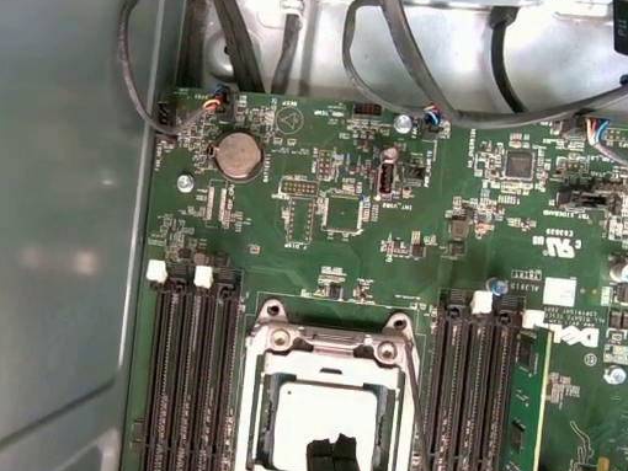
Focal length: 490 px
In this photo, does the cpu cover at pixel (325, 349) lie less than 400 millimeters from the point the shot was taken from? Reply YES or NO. YES.
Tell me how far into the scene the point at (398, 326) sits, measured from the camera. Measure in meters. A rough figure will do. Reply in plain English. Seen from the camera, the point at (398, 326) lies at a depth of 0.21 meters.
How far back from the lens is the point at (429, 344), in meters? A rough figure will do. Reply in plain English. The point at (429, 344) lies at roughly 0.21 meters from the camera.
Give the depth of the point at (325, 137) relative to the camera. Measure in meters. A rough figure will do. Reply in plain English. Seen from the camera, the point at (325, 137) lies at a depth of 0.22 meters.
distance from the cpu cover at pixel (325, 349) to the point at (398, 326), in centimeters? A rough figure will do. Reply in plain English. The cpu cover at pixel (325, 349) and the point at (398, 326) are 3 centimeters apart.
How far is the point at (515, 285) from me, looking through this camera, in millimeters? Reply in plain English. From where the picture was taken, the point at (515, 285) is about 214 millimeters away.
